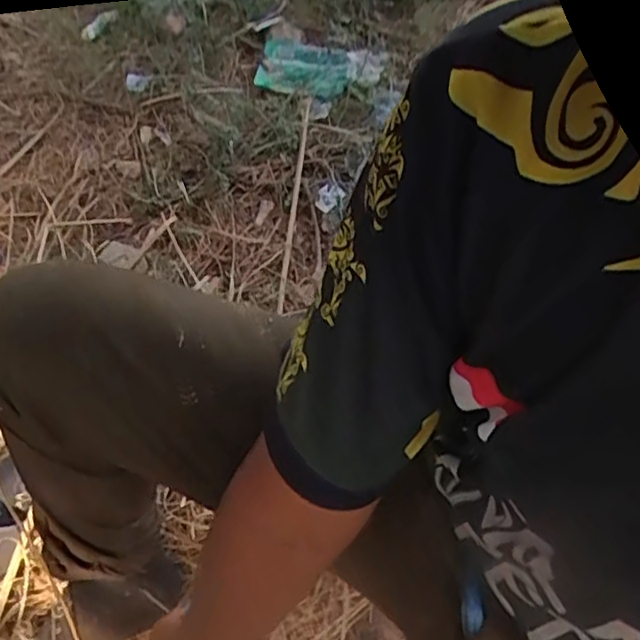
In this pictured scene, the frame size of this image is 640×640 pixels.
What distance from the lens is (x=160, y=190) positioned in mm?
1012

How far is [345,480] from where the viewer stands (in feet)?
1.10

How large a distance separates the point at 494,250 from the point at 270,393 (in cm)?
27.4

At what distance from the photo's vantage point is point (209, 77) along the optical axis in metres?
1.10

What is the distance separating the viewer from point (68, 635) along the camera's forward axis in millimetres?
685

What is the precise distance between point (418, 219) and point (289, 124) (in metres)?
0.83

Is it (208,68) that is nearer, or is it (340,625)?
(340,625)

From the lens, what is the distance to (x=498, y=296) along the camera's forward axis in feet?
0.80

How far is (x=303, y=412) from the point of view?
12.87 inches

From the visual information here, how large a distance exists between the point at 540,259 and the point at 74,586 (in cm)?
62.5

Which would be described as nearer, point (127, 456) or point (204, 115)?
point (127, 456)

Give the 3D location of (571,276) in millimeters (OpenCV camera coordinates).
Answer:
(88, -15, 226)

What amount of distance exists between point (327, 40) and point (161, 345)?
2.848ft

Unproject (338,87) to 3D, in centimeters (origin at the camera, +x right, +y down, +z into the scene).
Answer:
(3.1, -39.0, 108.9)

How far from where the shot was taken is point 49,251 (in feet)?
3.30

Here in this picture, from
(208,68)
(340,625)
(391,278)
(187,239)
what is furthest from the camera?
(208,68)

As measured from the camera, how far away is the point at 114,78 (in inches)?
44.00

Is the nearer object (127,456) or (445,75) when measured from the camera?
(445,75)

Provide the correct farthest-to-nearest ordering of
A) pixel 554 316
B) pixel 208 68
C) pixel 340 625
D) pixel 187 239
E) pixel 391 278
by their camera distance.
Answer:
1. pixel 208 68
2. pixel 187 239
3. pixel 340 625
4. pixel 391 278
5. pixel 554 316

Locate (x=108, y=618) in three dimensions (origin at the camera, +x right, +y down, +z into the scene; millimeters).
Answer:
(-229, 322, 701)

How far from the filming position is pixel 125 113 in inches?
42.21

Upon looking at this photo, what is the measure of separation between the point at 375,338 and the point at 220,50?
3.197 ft

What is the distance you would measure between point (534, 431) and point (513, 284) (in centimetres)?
5.7
